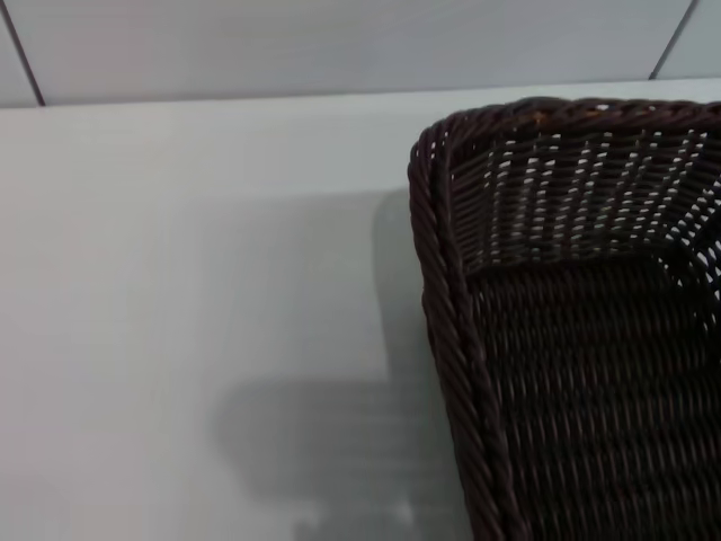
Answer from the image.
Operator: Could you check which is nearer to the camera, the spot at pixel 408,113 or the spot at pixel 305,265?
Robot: The spot at pixel 305,265.
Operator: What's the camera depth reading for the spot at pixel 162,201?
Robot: 17.2 inches.
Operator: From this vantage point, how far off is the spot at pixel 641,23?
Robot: 18.9 inches.
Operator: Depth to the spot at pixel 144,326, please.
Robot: 15.3 inches.
